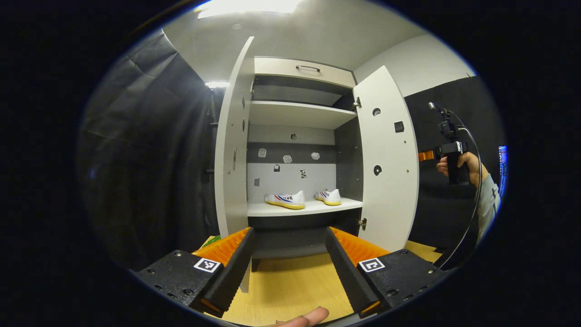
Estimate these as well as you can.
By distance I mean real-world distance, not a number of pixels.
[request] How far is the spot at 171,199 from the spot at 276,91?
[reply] about 36.7 inches
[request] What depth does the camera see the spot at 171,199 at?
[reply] about 25.6 inches
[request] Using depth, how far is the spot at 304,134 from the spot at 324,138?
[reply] about 4.8 inches
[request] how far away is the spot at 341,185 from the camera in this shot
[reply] about 28.6 inches
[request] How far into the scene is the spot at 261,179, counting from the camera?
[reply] about 28.7 inches
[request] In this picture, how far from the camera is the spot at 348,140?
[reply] about 25.8 inches
